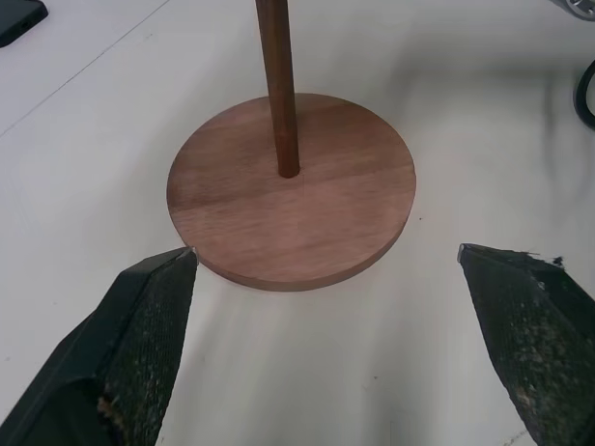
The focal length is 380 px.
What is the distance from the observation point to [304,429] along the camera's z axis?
153 millimetres

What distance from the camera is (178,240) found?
8.25 inches

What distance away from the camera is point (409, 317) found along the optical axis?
0.581 ft

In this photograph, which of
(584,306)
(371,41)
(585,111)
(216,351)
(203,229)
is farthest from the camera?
(371,41)

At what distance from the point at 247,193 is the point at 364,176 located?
2.58 inches

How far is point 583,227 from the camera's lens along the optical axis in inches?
7.79

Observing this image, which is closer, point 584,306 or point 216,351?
point 584,306

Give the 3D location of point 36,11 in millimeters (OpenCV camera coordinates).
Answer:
(-252, -205, 363)

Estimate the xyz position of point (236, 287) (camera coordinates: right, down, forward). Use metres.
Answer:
(-0.031, 0.032, 0.191)

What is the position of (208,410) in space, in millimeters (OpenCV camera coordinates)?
(-38, 79, 159)

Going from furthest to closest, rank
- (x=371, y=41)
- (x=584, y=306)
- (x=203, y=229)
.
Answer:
(x=371, y=41) > (x=203, y=229) > (x=584, y=306)

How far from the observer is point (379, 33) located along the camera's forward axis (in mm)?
309

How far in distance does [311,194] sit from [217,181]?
54mm

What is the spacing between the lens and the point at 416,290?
0.605 feet

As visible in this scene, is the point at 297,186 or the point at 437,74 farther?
the point at 437,74

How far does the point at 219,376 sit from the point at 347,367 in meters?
0.056

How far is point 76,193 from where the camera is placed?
0.235m

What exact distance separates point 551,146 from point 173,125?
24.4 centimetres

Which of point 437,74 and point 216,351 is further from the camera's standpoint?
point 437,74

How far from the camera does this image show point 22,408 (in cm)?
5.3

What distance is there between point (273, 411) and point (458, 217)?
0.445ft

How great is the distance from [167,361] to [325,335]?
10.6 cm

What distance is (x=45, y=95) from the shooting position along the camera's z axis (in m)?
0.299
